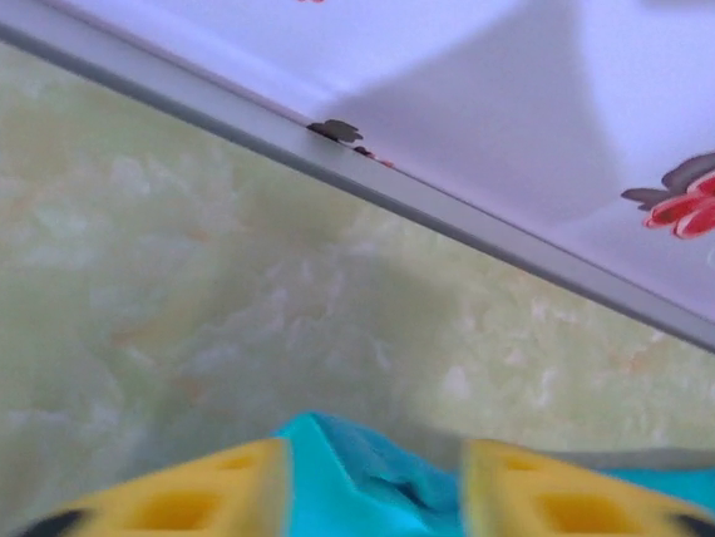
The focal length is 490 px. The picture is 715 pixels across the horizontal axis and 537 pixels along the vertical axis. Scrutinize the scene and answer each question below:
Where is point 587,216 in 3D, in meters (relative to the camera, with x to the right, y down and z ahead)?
(0.151, -0.034, 0.319)

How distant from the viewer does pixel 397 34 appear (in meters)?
0.220

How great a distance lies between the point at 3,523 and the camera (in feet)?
0.625

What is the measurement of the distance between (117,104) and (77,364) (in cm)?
12.4

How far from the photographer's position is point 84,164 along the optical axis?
23.0 centimetres

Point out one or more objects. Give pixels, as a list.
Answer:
- teal t-shirt (346, 491)

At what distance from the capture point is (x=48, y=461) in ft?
0.658

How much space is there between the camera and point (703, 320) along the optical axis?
0.402m

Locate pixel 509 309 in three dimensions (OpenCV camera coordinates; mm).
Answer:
(99, 26, 316)

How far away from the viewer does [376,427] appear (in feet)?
0.858

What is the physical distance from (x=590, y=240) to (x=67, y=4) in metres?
0.338

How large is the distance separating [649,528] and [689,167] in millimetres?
254

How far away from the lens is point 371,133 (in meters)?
0.292

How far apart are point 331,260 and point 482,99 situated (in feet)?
0.371

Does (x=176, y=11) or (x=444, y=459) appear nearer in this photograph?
(x=176, y=11)

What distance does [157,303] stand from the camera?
23.0 cm

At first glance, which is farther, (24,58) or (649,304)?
(649,304)

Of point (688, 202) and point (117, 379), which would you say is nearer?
point (117, 379)
